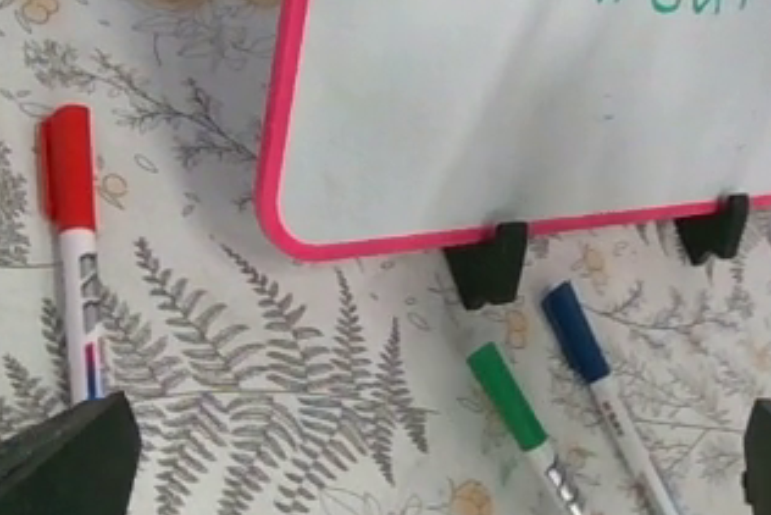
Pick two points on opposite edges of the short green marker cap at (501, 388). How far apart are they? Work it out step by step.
True size ≈ 4.1 cm
Edge pixels: (479, 350), (537, 447)
Size in the image = √((537 - 479)² + (447 - 350)²) = 113 px
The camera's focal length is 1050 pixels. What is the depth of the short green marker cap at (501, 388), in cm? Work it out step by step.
Distance from the camera = focal length × true size / size in the image = 1050 × 4.1 / 113 = 38.1 cm
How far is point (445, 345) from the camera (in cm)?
38.9
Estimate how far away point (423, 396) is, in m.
0.37
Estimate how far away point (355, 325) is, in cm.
36.7
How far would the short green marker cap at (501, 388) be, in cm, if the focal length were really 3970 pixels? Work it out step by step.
Distance from the camera = focal length × true size / size in the image = 3970 × 4.1 / 113 = 144.0 cm
